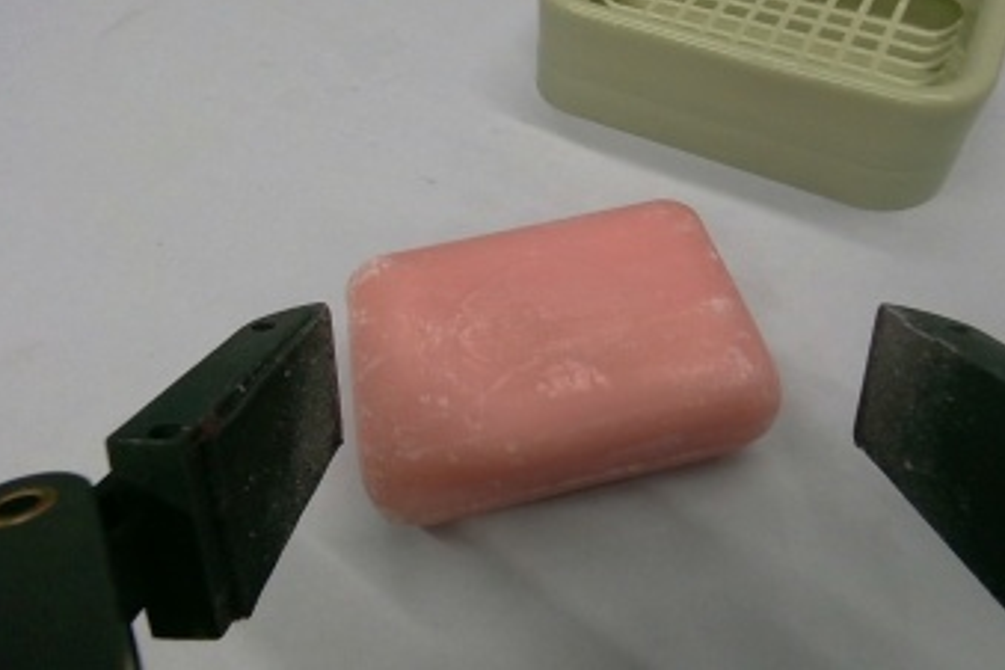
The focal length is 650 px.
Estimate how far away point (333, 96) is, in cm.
20.9
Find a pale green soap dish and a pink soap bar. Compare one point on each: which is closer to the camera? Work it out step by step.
Pale green soap dish: pixel (801, 69), depth ≈ 15.4 cm
Pink soap bar: pixel (564, 369), depth ≈ 11.4 cm
Comparison: 11.4 < 15.4
Closer: pink soap bar
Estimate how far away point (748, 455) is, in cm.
13.5
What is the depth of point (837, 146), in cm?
16.2
